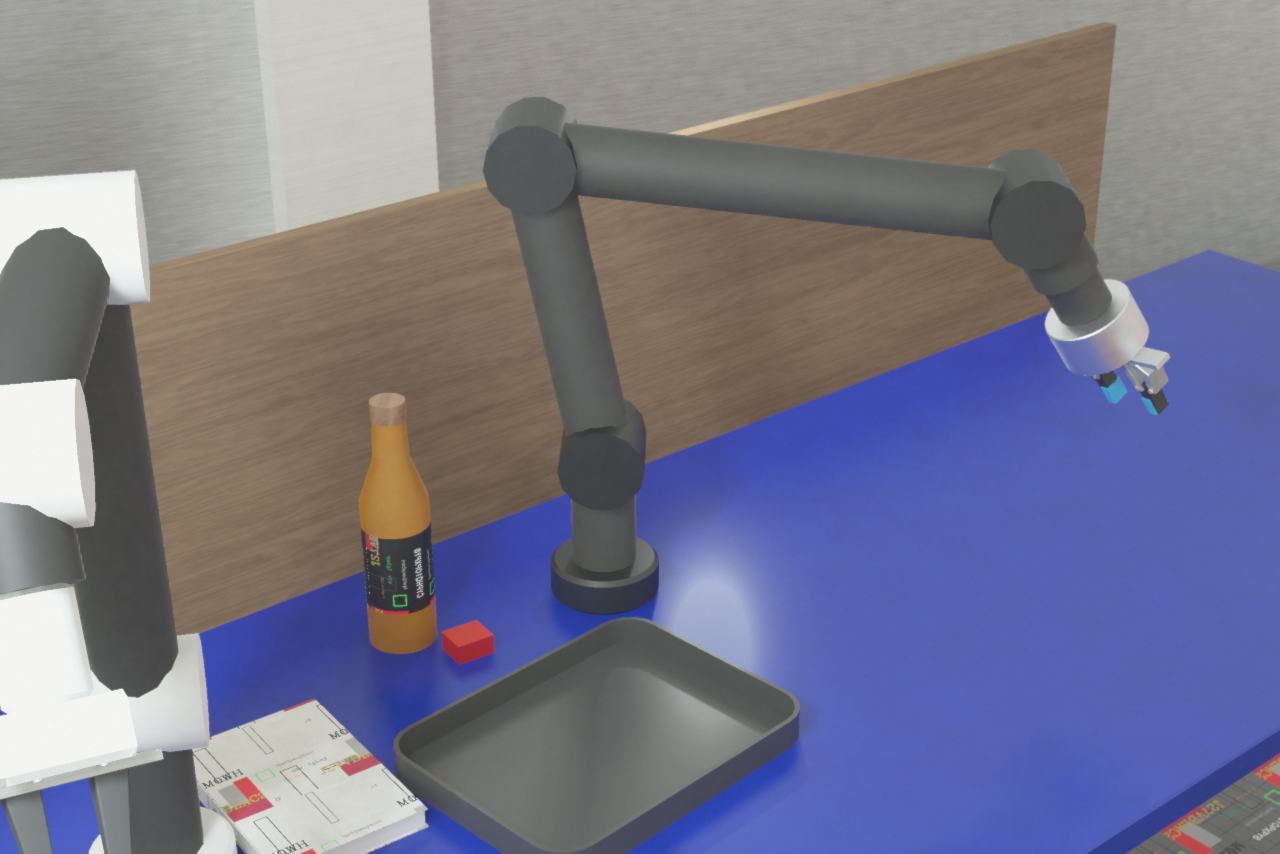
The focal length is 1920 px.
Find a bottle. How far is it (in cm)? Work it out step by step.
Pixel: (396, 537)
Edge pixels: (360, 525), (430, 521)
Apparent size = sqrt((430 - 360)^2 + (525 - 521)^2) = 70 px
True size: about 5.9 cm
Depth = focal length * true size / apparent size = 1920 * 5.9 / 70 = 161.8 cm
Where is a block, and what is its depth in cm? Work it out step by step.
Pixel: (468, 642)
Edge pixels: (444, 650), (492, 634)
Apparent size = sqrt((492 - 444)^2 + (650 - 634)^2) = 51 px
True size: about 4.3 cm
Depth = focal length * true size / apparent size = 1920 * 4.3 / 51 = 161.9 cm
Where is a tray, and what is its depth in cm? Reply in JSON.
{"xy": [596, 742], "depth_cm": 155.3}
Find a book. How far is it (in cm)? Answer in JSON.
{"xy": [303, 787], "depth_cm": 147.8}
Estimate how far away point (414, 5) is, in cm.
344.1
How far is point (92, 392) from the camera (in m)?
1.168
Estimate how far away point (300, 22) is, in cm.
330.5
